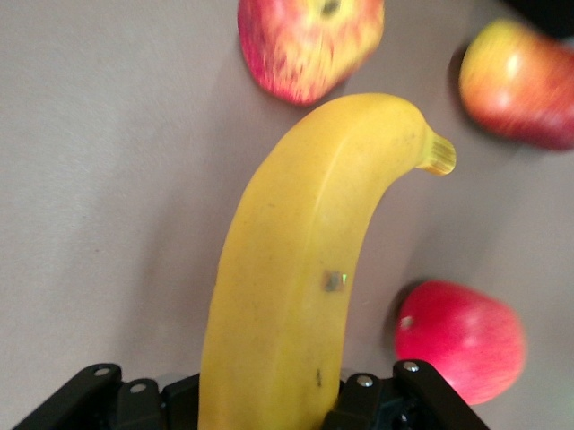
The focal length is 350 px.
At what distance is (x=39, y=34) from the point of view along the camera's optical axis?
6.65 inches

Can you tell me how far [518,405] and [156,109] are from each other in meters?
0.39

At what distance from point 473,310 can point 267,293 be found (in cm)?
18.1

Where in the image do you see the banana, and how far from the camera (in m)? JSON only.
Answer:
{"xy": [296, 270], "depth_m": 0.080}

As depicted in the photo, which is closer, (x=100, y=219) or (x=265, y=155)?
(x=100, y=219)

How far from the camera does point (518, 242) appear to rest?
0.29 m

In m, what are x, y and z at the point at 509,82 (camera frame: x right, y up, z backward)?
(0.139, 0.086, -0.218)

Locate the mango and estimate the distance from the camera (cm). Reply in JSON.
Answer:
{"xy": [520, 85], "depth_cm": 21.7}

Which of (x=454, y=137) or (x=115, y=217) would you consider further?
(x=454, y=137)

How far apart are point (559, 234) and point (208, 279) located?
310mm

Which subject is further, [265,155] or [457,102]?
[457,102]

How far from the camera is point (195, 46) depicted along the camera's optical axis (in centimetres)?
19.4

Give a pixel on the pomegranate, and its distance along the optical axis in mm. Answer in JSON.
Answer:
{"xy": [462, 340], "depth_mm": 203}

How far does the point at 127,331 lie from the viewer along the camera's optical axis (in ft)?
0.64

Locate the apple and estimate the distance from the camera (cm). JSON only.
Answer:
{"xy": [309, 46], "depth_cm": 15.4}

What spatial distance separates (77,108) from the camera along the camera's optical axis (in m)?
0.18

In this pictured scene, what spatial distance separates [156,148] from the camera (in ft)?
0.63

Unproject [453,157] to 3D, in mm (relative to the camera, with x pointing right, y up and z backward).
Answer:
(66, 25, -139)

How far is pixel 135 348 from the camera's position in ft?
0.64

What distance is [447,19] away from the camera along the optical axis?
0.814ft

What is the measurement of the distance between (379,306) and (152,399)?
0.19 m
